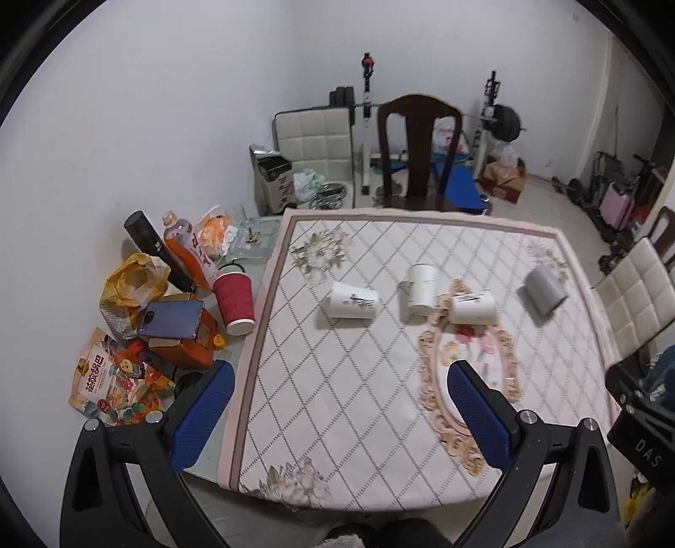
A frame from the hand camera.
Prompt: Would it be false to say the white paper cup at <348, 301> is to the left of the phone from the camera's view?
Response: yes

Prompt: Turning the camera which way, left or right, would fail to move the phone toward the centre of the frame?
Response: right

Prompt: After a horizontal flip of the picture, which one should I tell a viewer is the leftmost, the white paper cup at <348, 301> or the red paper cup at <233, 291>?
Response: the white paper cup

